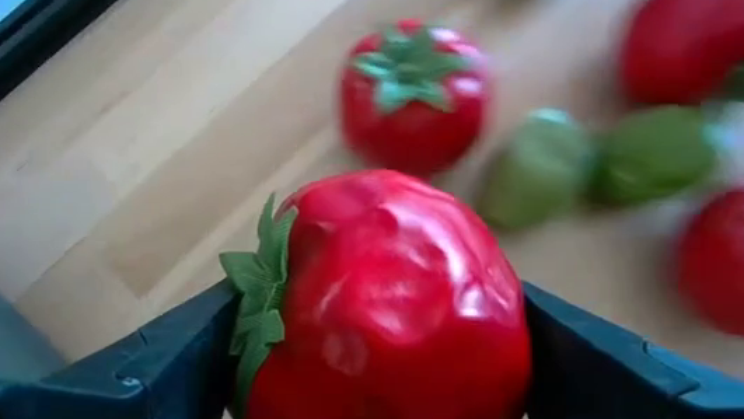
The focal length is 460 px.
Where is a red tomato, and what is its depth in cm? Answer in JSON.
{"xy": [722, 252], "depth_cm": 17.4}
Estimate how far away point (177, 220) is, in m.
0.236
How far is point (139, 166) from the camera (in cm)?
24.3
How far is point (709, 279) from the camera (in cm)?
17.8
